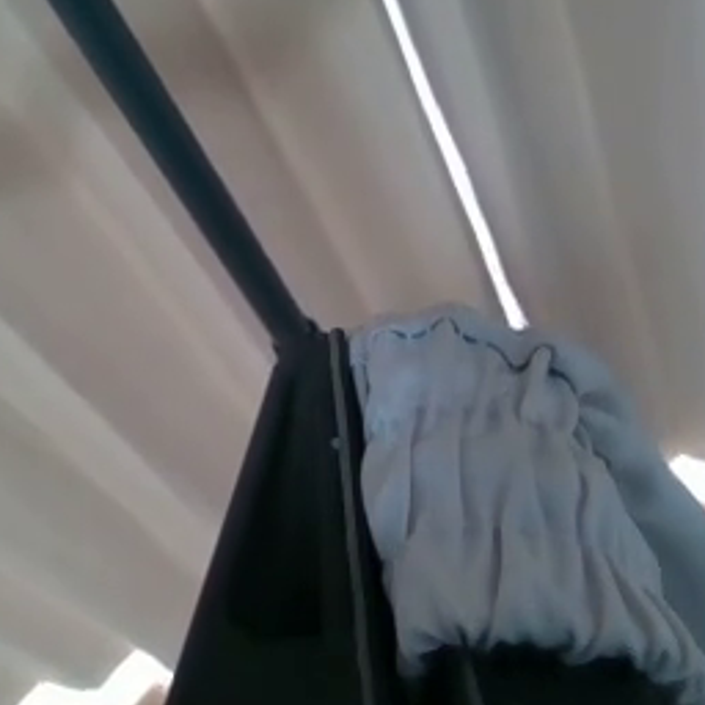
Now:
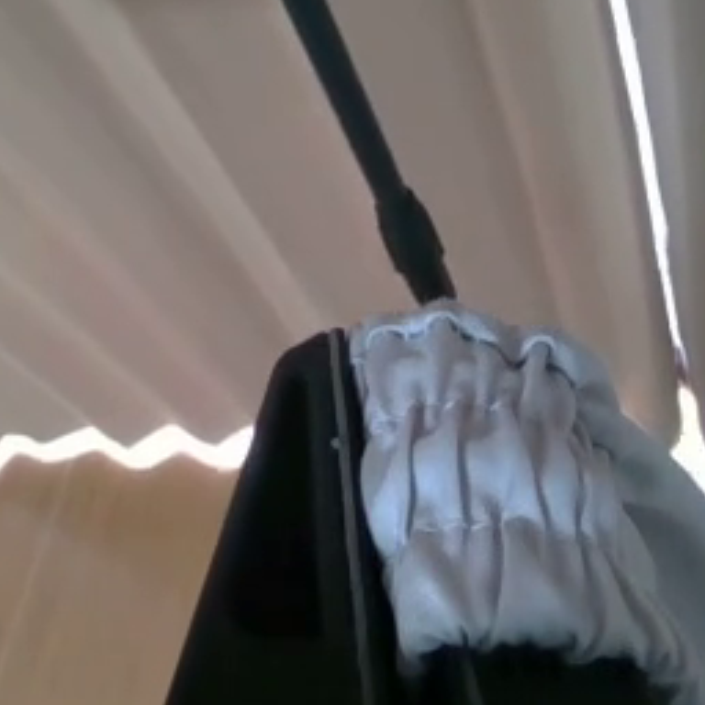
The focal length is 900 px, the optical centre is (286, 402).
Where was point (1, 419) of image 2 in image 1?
out of view
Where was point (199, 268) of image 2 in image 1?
[45, 495]
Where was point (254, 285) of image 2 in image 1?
[110, 497]
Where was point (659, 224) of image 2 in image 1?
[517, 323]
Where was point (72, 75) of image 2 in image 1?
out of view
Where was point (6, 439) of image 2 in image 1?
out of view
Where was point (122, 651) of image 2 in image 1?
out of view
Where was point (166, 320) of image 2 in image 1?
[16, 565]
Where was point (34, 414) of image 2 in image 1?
out of view
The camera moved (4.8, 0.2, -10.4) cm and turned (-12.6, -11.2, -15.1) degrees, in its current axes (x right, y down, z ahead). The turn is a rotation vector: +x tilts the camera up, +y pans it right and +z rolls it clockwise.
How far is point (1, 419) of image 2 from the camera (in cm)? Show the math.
Match in image 1: out of view, so can't triangulate
Depth ≈ 164.3 cm
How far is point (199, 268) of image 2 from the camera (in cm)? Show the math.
Match in image 1: (45, 495)
Lens distortion: small
With the camera's turn undone = (45, 495) rotated by (12.6, 11.2, 15.1) degrees = (234, 256)
Parallax in x = 234 − 199 = 35 px
Pixels from centre = 234 − 286 = -52 px
Depth = (focal length × move right − pixels from centre × move ahead) ÷ parallax = (900 × 4.8 − (-52) × (-10.4)) ÷ 35 = (4320 − 540.8) ÷ 35 = 3779.2 ÷ 35 = 108.0 cm
